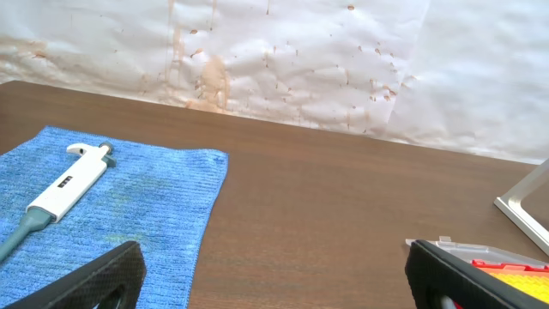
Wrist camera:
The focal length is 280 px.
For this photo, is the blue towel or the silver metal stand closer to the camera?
blue towel
